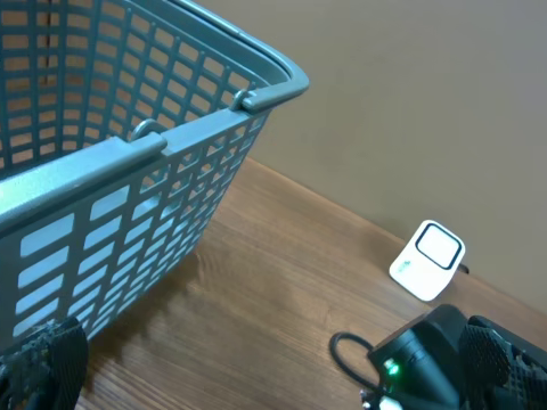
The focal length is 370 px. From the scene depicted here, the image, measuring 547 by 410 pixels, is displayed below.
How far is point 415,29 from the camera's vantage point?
0.574m

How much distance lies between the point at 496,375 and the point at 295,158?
0.680 metres

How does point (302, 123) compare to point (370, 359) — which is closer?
point (370, 359)

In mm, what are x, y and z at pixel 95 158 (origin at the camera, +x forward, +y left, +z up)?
(141, 68, 18)

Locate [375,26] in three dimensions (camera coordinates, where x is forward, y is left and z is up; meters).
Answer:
(0.589, -0.164, 0.286)

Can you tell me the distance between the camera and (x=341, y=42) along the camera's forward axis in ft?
2.015

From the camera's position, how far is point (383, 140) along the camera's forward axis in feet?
2.224

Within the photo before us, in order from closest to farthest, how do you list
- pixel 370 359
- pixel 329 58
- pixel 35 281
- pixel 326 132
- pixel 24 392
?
pixel 24 392 < pixel 35 281 < pixel 370 359 < pixel 329 58 < pixel 326 132

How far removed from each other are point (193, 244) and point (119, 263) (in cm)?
18.4

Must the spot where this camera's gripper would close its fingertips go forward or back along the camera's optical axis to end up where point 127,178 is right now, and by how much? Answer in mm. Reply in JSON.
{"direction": "forward", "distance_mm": 67}

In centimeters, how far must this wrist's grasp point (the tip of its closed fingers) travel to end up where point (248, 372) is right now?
34.5

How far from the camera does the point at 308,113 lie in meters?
0.690

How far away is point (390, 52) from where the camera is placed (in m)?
0.602

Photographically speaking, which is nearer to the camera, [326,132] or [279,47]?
[279,47]

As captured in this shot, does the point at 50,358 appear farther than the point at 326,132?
No

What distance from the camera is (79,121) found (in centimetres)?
49.5

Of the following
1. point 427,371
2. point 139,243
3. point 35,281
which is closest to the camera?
point 35,281

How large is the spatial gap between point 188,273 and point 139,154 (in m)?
0.344

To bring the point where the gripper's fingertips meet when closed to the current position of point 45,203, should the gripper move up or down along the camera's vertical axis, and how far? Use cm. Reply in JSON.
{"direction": "up", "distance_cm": 3.5}

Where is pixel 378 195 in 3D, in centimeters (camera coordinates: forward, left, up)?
(73.5, -21.1, 1.9)

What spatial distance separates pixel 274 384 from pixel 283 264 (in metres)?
0.190

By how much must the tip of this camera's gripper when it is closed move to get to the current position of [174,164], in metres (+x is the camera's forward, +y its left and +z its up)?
(0.135, 0.061, 0.059)

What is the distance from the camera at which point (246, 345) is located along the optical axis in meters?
0.430

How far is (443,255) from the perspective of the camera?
24.83 inches

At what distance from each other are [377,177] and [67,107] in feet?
1.744

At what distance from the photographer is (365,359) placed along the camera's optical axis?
0.485 metres

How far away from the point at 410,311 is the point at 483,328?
560mm
